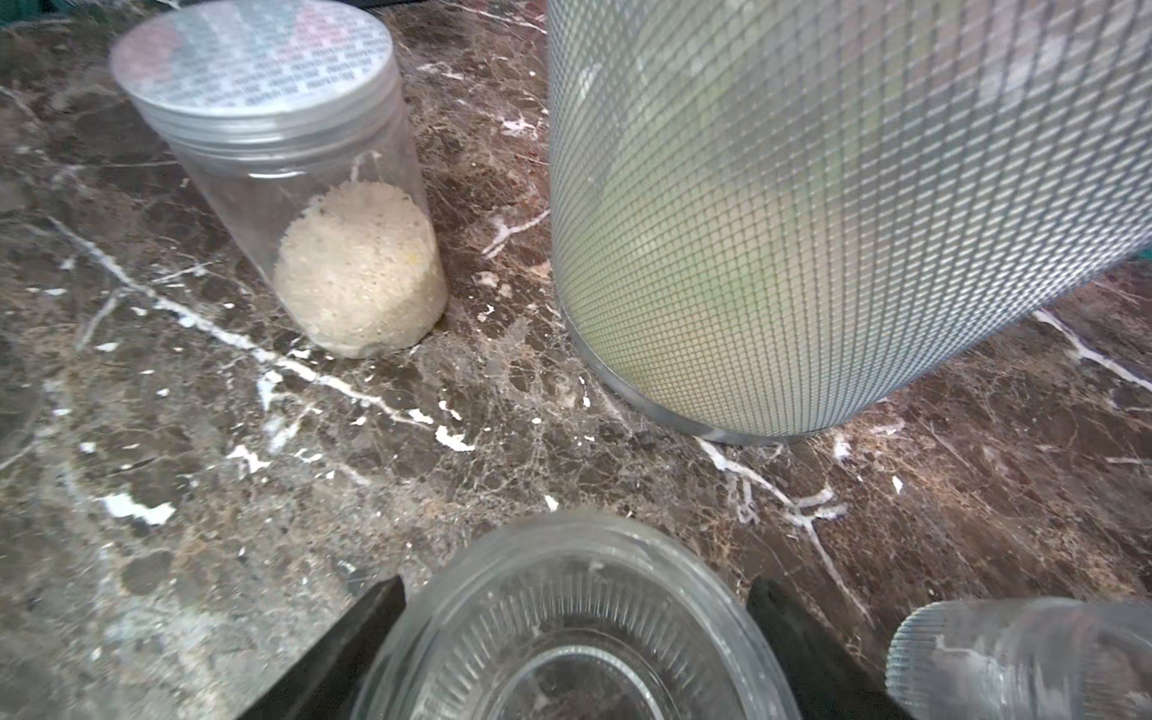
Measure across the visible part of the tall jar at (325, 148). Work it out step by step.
Real size ≈ 8.2 cm
Edges: (224, 224), (401, 92)
Apparent size = sqrt((401 - 224)^2 + (224 - 92)^2) = 221 px
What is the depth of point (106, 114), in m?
0.301
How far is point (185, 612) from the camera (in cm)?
16.0
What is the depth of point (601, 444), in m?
0.210
